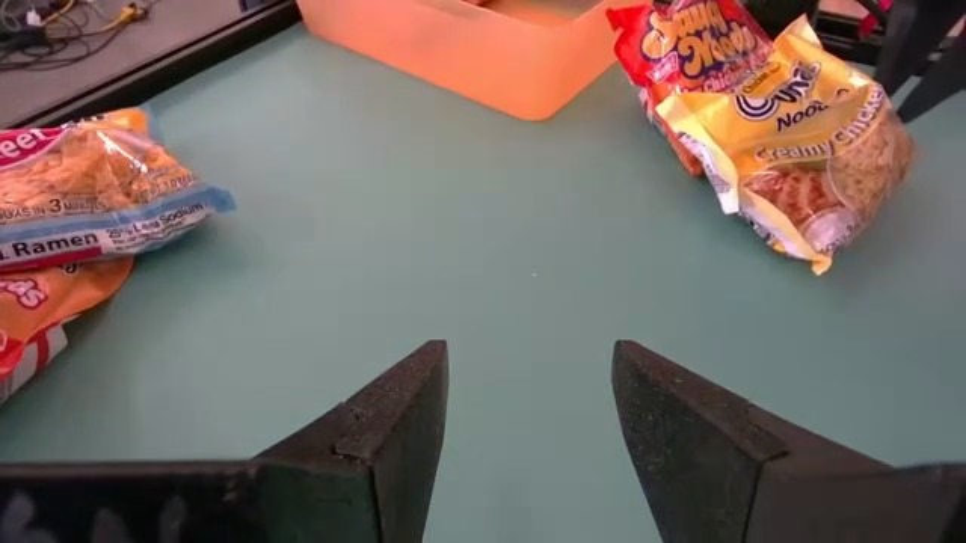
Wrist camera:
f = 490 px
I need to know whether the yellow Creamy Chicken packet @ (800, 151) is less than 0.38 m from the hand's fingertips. yes
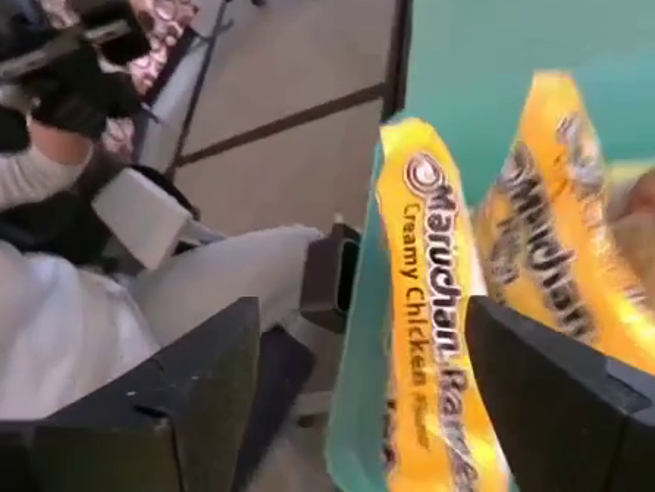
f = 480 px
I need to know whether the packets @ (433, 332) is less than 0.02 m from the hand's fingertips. no
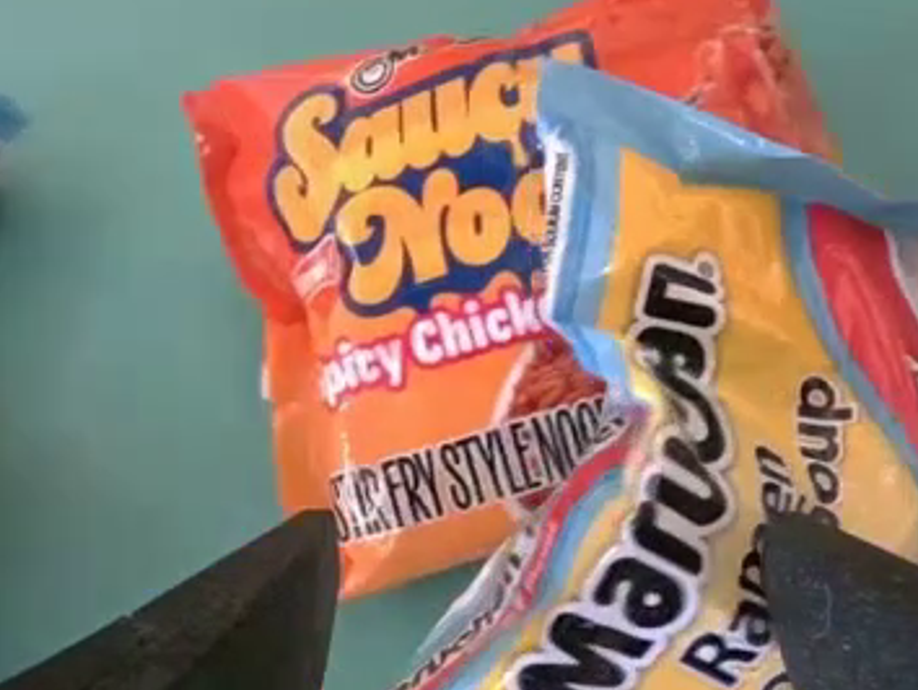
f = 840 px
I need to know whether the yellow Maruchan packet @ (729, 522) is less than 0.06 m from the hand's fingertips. yes
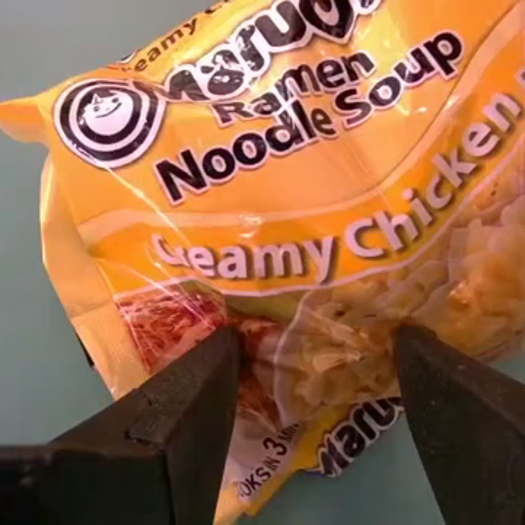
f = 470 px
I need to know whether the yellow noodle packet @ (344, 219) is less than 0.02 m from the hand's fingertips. no
